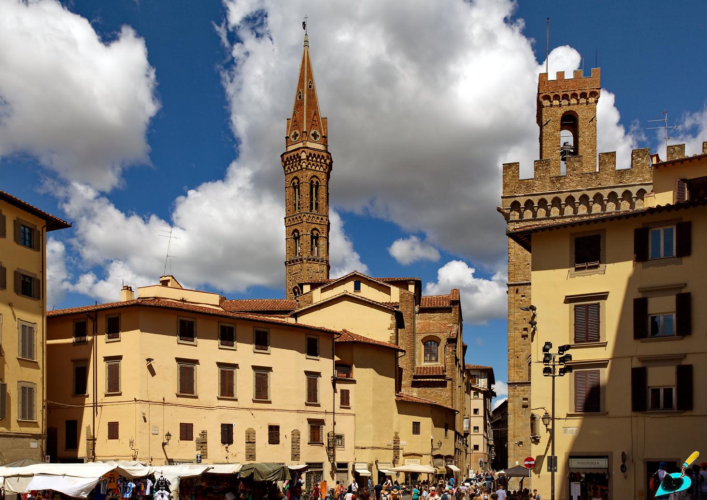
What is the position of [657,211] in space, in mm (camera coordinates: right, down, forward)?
(12170, -1527, 32969)

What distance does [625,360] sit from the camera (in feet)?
108

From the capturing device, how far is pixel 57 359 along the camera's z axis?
43.2 meters

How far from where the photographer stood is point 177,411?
4197 cm

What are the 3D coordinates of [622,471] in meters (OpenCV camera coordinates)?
(10.49, 8.64, 32.16)

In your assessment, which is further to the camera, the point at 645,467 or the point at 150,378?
the point at 150,378

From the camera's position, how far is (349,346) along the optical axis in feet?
170

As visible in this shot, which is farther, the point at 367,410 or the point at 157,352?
the point at 367,410

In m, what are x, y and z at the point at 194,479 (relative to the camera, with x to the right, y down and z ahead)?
(-6.68, 9.68, 34.69)

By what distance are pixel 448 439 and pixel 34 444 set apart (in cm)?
3450

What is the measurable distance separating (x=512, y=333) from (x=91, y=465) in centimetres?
3002

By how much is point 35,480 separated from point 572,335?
21371mm

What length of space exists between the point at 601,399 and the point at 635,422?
1601 millimetres

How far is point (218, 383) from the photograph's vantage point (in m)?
44.1

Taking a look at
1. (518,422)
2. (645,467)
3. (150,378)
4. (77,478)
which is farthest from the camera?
(518,422)

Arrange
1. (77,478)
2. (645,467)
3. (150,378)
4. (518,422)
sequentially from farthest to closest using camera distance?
(518,422) > (150,378) > (645,467) > (77,478)

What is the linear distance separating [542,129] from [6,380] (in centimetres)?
3803

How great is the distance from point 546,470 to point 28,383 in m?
22.7

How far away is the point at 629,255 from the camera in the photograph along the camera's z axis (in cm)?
3388

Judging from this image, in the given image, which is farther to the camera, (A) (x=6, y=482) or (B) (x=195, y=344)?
(B) (x=195, y=344)

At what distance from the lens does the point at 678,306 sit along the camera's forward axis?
105 ft

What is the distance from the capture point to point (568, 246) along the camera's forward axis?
35.5 meters

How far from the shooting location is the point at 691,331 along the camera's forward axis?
1243 inches
